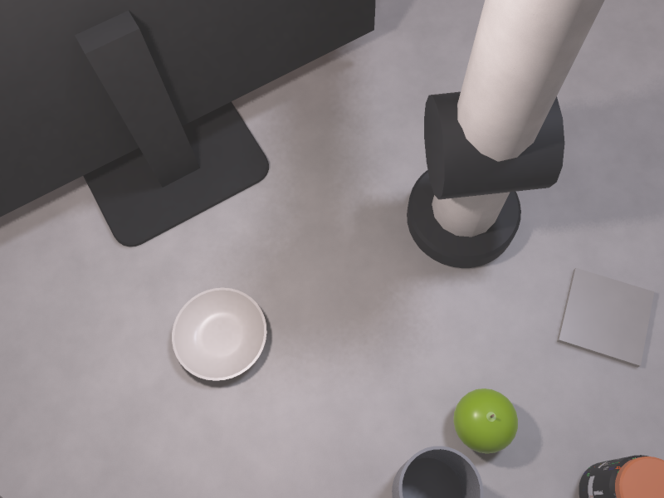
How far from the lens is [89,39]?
0.615 metres

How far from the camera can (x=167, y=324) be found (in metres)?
0.802

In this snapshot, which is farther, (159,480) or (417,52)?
(417,52)

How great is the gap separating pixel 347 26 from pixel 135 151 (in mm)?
322

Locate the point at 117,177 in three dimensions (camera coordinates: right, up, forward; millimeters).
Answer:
(-281, 94, 867)

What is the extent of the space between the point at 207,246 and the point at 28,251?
0.750 ft

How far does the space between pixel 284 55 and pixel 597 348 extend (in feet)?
1.671

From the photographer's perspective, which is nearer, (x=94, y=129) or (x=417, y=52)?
(x=94, y=129)

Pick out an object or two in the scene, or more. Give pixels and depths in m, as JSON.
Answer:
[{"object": "bowl", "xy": [219, 334], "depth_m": 0.792}, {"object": "monitor", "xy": [197, 78], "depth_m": 0.761}, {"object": "tile", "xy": [606, 317], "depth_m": 0.782}]

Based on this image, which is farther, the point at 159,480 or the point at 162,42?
the point at 159,480

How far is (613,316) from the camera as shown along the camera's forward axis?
0.782 metres

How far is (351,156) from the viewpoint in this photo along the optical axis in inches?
34.69

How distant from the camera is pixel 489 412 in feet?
2.271

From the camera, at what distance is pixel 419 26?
95.7 cm

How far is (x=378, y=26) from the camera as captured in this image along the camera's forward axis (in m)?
0.959

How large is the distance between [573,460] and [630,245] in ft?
0.905

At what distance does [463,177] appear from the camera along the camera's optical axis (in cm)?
63.0

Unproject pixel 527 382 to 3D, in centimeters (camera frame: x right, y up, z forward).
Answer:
(22.6, -15.4, 76.5)
